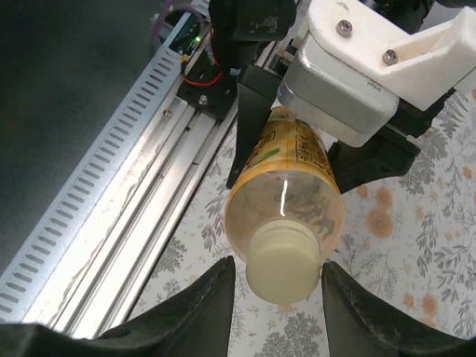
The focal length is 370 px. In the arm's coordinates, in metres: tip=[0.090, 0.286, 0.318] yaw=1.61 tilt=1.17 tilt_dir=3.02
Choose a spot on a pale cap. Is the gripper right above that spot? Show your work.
Pale cap: at (282, 266)
Spot straight below the gripper: (277, 269)
Gap right in the picture ≈ -0.001 m
Gap up in the picture ≈ 0.001 m
Picture right, in the arm's axes = (cos(yaw), sin(yaw)) = (cos(1.61), sin(1.61)) = (-0.039, 0.999)
Picture up, in the arm's axes = (-sin(yaw), cos(yaw)) = (-0.999, -0.039)
Move = gap right × picture right + gap up × picture up = -0.001 × (-0.039, 0.999) + 0.001 × (-0.999, -0.039) = (-0.001, -0.001) m
Goal = tip + move = (0.090, 0.286) + (-0.001, -0.001) = (0.089, 0.285) m
Distance to move = √((-0.001)² + (-0.001)²) = 0.001 m
Lined up (within 0.02 m)? 0.001 < 0.02, so yes
